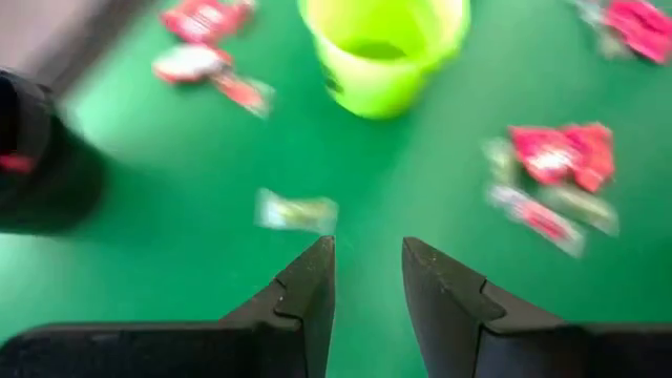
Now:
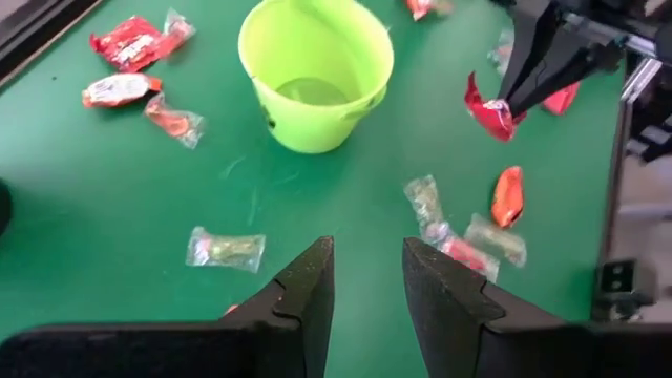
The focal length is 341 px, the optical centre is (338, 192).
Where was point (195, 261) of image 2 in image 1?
[266, 223]
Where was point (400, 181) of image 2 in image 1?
[473, 143]
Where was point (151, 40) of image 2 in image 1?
[217, 12]
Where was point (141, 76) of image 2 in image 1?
[211, 50]
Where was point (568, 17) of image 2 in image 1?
out of view
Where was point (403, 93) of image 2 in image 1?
[472, 51]
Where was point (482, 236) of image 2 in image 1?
[564, 201]
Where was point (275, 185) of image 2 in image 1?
[341, 150]
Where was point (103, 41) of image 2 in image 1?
[173, 16]
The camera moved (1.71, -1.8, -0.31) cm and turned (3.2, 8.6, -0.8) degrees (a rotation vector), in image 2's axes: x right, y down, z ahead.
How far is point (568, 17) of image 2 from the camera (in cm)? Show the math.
In image 1: out of view, so can't triangulate
Estimated depth ≈ 23.6 cm
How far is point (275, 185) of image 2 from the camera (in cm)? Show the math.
In image 1: (341, 150)
Lens distortion: small
Without the rotation = (341, 150) rotated by (-3.2, -8.6, 0.8) degrees = (290, 169)
Parallax in y = 169 - 185 = -16 px
Pixels from centre = 169 - 192 = -23 px
Depth = (focal length × move down - pixels from centre × move ahead) / parallax = (341 × (-1.8) - (-23) × (-0.31)) / (-16) = (-613.8 - 7.13) / (-16) = -620.93 / (-16) = 38.8 cm
